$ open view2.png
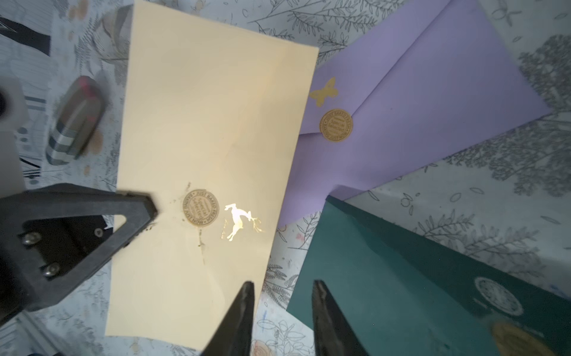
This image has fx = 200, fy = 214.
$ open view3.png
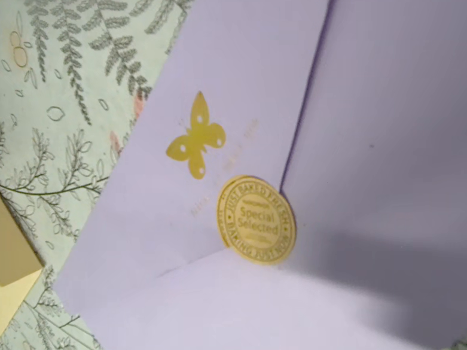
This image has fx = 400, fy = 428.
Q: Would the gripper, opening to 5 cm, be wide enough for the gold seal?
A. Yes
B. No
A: A. Yes
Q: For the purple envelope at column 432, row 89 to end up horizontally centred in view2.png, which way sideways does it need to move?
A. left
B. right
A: A. left
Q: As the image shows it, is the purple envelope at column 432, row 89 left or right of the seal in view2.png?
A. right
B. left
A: A. right
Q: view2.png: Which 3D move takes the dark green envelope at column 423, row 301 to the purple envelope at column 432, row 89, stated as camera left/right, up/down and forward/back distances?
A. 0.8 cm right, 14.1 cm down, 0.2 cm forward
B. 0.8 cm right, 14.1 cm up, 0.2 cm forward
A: B. 0.8 cm right, 14.1 cm up, 0.2 cm forward
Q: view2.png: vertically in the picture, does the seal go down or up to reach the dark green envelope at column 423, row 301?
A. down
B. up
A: A. down
